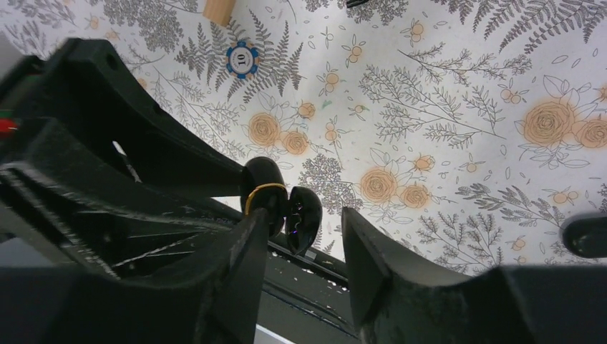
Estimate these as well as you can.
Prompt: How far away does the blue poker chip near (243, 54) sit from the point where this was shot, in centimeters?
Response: The depth is 34.4 centimeters.

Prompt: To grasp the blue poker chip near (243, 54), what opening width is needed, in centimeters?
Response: roughly 3.9 centimeters

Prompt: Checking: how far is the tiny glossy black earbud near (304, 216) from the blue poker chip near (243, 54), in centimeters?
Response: Looks like 24.7 centimeters.

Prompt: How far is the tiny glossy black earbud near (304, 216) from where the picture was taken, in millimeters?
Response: Estimated at 165 millimeters.

